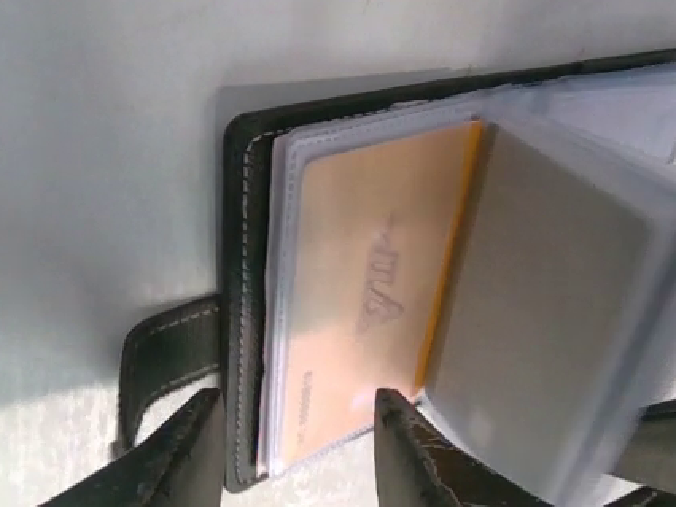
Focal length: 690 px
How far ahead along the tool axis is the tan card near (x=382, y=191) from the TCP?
3.8 cm.
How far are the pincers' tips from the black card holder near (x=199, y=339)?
2.6 cm.
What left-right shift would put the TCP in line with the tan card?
Right: 1.9 cm.
